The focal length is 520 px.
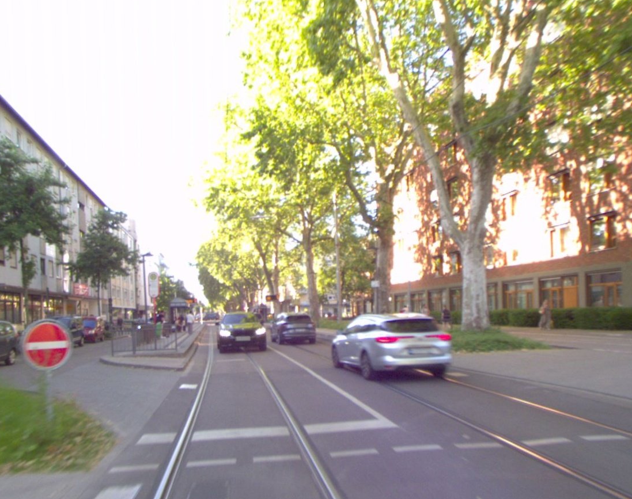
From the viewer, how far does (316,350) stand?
22520 millimetres

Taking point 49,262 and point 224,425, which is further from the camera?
point 49,262

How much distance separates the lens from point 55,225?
23113mm

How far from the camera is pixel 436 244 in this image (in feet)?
161

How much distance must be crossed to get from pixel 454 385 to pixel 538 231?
2624cm

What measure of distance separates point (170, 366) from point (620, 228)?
938 inches

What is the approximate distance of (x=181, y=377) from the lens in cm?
1316

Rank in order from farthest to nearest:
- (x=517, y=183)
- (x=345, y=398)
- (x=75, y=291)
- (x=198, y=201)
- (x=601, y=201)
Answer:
(x=198, y=201) → (x=75, y=291) → (x=517, y=183) → (x=601, y=201) → (x=345, y=398)

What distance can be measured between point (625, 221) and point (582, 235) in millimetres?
2982

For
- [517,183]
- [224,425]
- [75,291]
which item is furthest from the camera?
[75,291]

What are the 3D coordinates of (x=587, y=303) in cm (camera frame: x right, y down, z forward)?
(1456, 311, 3007)

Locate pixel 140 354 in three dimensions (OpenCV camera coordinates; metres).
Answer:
(-6.86, 4.07, 19.27)

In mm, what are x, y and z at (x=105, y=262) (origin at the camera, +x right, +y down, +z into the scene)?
(-16189, 1009, 38623)

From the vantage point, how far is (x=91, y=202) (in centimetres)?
5498

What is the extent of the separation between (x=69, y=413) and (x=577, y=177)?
3058 cm

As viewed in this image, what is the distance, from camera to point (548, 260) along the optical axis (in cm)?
3356

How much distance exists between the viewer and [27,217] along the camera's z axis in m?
21.4

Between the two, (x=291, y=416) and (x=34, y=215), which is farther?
(x=34, y=215)

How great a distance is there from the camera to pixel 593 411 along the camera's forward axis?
8.56 meters

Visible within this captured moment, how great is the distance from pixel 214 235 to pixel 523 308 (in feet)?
130

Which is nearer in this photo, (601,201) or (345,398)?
(345,398)

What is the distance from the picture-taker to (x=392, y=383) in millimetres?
11656

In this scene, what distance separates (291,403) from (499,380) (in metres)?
5.28
